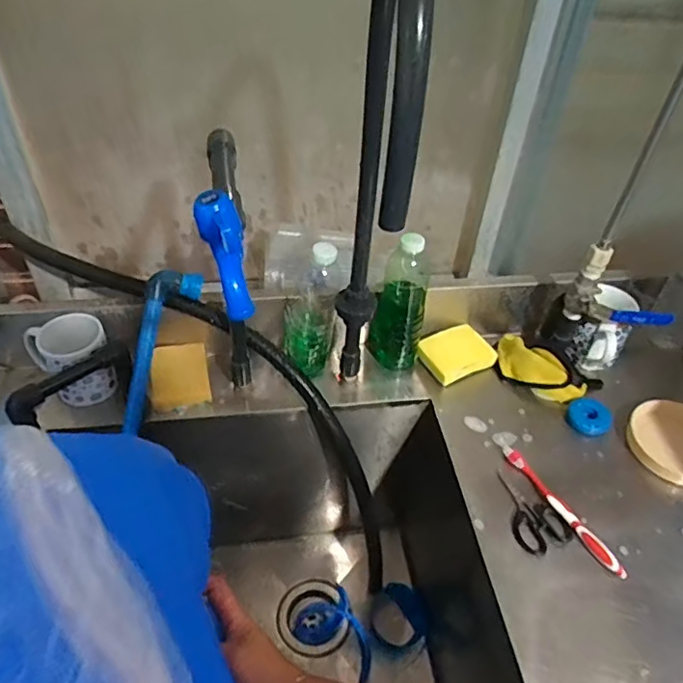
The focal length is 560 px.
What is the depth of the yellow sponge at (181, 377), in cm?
76.9
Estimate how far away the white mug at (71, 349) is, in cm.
73.9
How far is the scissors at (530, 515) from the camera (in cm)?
66.1
